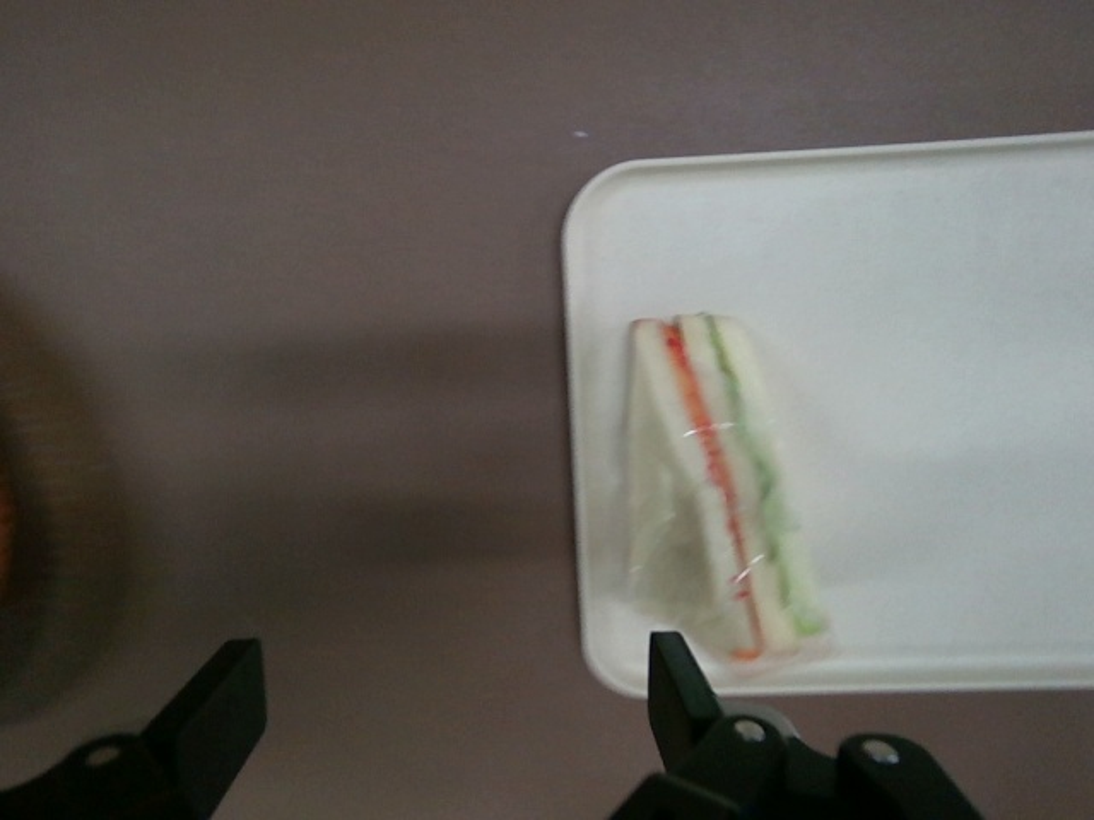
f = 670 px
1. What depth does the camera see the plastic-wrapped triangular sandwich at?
roughly 31.1 cm
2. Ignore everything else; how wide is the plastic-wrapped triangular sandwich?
roughly 7.4 cm
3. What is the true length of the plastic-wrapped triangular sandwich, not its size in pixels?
roughly 16.5 cm
